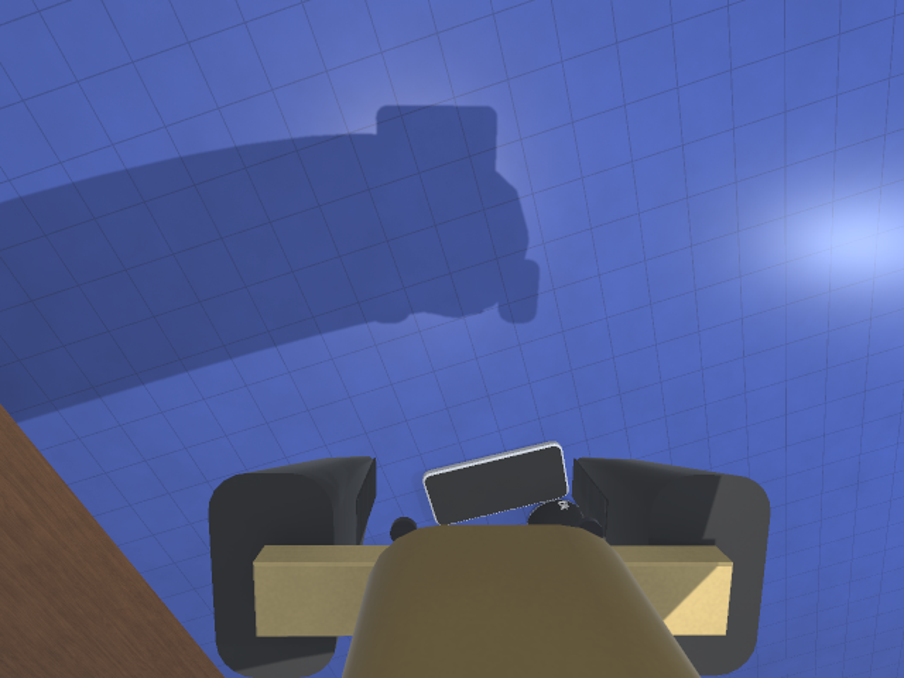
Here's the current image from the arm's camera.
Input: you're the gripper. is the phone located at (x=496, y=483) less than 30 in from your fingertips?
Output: Yes
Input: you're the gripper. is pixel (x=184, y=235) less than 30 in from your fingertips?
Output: Yes
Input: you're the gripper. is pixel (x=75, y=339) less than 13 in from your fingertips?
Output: No
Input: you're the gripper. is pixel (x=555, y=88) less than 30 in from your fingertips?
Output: Yes
